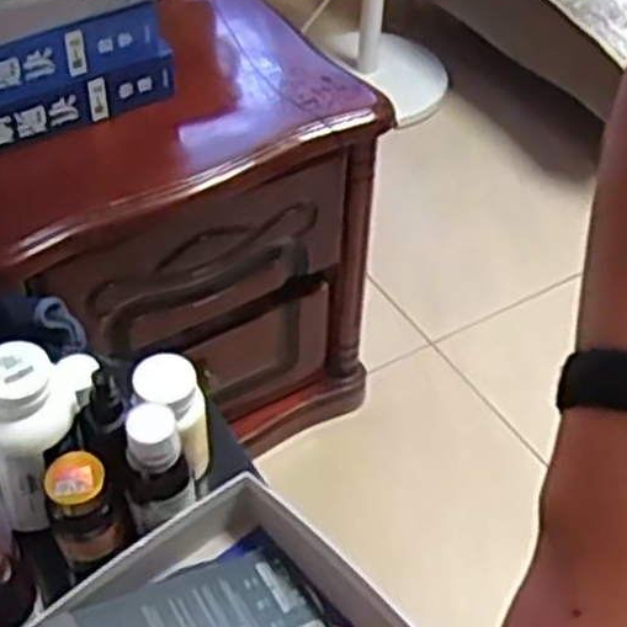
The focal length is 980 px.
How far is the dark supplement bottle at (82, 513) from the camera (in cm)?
65.7
